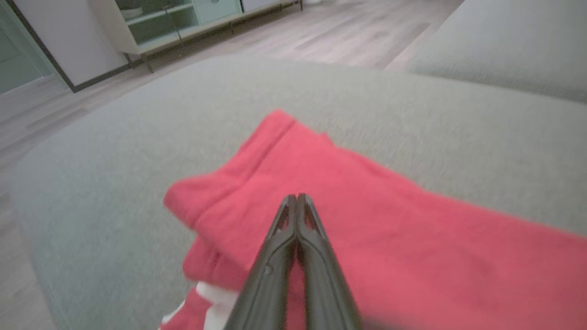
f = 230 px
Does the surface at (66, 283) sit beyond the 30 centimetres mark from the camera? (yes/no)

no

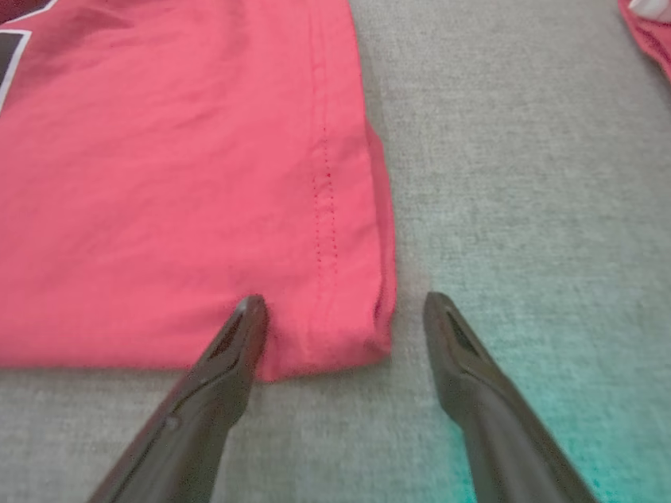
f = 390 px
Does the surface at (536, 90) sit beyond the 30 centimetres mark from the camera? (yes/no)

no

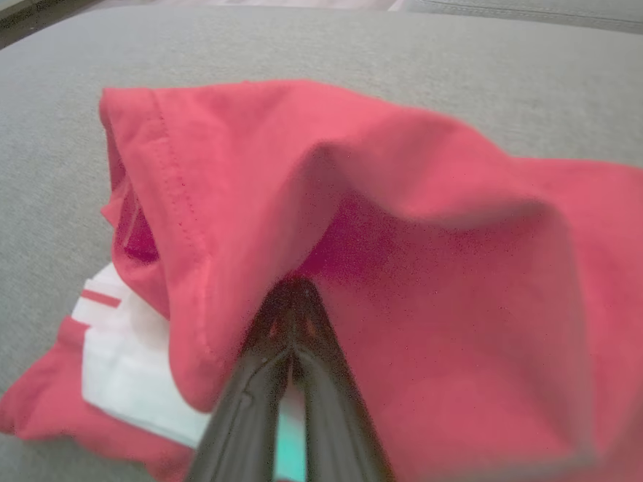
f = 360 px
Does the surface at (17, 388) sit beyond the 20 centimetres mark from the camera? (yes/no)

no

